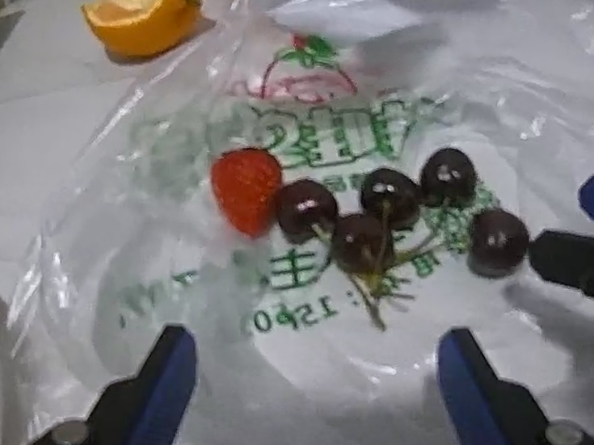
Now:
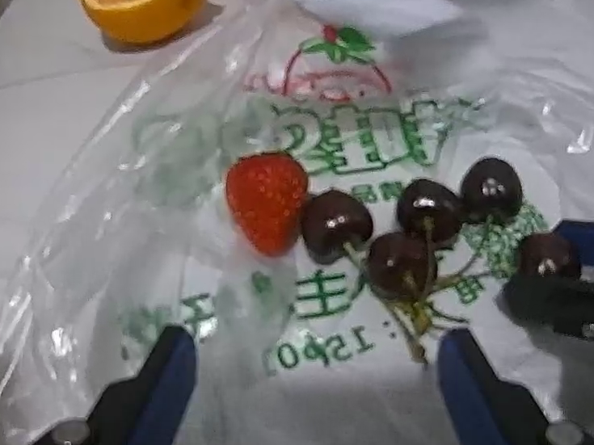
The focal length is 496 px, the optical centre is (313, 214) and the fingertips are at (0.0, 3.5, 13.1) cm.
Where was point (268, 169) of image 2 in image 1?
[245, 161]
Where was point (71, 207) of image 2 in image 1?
[76, 196]
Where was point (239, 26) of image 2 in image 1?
[219, 39]
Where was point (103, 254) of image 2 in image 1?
[104, 237]
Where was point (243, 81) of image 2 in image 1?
[225, 87]
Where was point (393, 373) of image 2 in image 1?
[356, 336]
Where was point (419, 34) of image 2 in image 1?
[379, 40]
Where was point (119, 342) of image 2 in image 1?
[117, 312]
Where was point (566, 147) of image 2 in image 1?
[520, 135]
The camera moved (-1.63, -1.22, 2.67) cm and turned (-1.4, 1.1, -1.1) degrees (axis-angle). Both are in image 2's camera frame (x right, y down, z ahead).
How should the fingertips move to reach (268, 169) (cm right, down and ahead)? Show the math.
Match in image 1: (245, 161)
Lens distortion: small
Corrected for the turn = (245, 161) rotated by (1.4, -1.1, 1.1) degrees = (236, 147)
Disparity in x = 236 - 268 = -32 px
Pixels from centre = 236 - 313 = -77 px
Depth = (focal length * move right - pixels from centre * move ahead) / disparity = (496 * (-1.63) - (-77) * 2.67) / (-32) = (-808.48 - (-205.59)) / (-32) = -602.89 / (-32) = 18.8 cm
Right of the camera = (x - centre x) * depth / focal length = (268 - 313) * 18.8 / 496 = -1.7 cm
Down from the camera = (y - centre y) * depth / focal length = (169 - 214) * 18.8 / 496 = -1.7 cm
Offset = (right, down, depth) - fingertips = (-1.7, -1.7, 18.8) - (0.0, 3.5, 13.1) = (-1.7, -5.2, 5.7) cm
If I closed now, would that point be between the fingertips? no
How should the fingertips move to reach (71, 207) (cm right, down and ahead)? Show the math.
Match in image 1: (76, 196)
Lens distortion: too large to triangulate
Estimated depth ≈ 17.5 cm
Right of the camera ≈ -9.3 cm
Down from the camera ≈ -0.2 cm
Offset = (right, down, depth) - fingertips = (-9.3, -0.2, 17.5) - (0.0, 3.5, 13.1) = (-9.3, -3.7, 4.4) cm
If I closed now, would that point be between the fingertips? no
